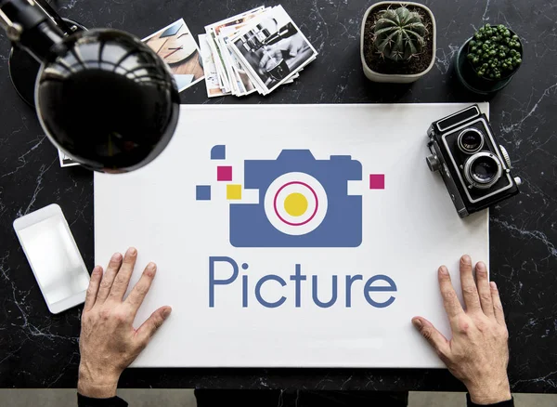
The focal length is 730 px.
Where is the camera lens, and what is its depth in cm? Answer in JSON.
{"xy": [483, 169], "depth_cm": 89.5}
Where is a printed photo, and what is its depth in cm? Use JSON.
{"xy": [273, 48], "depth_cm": 96.7}
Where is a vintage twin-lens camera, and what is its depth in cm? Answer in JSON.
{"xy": [471, 161], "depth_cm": 88.2}
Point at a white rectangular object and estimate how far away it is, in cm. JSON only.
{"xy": [292, 321], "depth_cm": 94.9}
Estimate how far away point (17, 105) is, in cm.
98.6
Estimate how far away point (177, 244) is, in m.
0.957
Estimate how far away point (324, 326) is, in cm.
94.7
